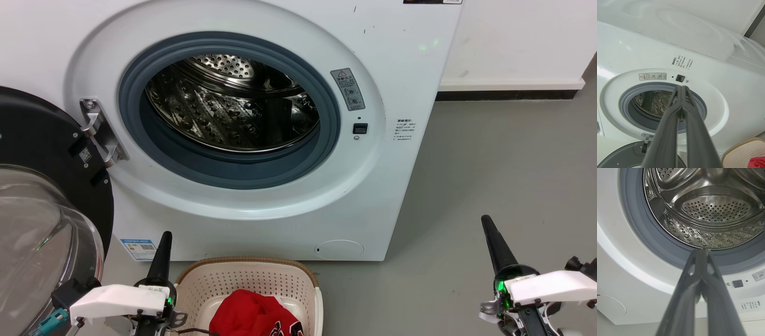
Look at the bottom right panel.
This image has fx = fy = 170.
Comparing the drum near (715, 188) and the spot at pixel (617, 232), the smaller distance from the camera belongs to the spot at pixel (617, 232).
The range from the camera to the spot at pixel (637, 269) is 429 mm.
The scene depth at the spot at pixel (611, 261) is 409 mm.
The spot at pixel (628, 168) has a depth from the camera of 289 mm.
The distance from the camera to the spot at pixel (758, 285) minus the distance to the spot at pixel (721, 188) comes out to -260 mm.
